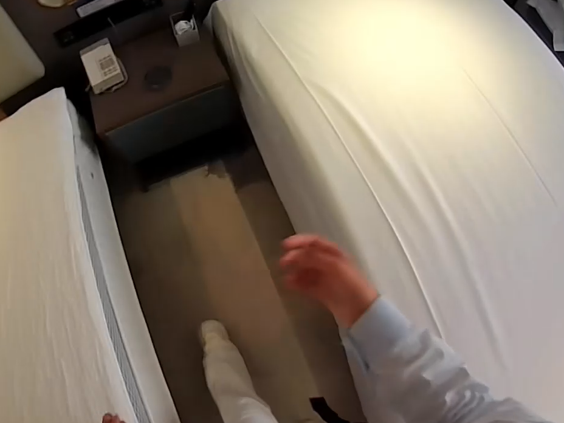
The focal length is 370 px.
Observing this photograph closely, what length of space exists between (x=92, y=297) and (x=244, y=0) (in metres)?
1.099

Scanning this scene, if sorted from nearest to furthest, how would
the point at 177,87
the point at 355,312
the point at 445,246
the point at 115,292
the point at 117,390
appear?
1. the point at 355,312
2. the point at 117,390
3. the point at 445,246
4. the point at 115,292
5. the point at 177,87

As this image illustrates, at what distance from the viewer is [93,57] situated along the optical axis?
1165 millimetres

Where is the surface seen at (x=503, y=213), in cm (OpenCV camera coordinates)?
(62.3, -0.8, 91.1)

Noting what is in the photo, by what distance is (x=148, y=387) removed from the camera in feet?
2.958

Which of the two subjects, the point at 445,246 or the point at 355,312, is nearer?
the point at 355,312

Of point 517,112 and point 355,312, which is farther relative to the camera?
point 517,112

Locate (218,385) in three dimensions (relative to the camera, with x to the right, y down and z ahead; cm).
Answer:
(-19.7, 55.8, 109.5)

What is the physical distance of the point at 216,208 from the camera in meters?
1.498

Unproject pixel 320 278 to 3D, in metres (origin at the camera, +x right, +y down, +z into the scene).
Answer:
(0.046, 0.080, 0.441)

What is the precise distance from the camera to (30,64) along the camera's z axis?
3.552 ft

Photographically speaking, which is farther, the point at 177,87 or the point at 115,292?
the point at 177,87

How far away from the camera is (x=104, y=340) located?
0.804 meters

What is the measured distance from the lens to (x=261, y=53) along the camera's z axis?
1.121 meters

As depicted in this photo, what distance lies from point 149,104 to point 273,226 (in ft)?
2.415

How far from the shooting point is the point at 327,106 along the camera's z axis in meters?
1.030

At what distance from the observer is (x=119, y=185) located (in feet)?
5.331

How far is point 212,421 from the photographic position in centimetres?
109.8

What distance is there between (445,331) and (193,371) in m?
0.946

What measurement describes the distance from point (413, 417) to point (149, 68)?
126.6 cm

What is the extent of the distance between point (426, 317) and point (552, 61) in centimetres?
122.1

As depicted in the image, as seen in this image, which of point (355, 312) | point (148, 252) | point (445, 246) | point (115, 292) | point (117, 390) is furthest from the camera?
point (148, 252)

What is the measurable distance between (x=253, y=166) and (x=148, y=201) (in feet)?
1.609
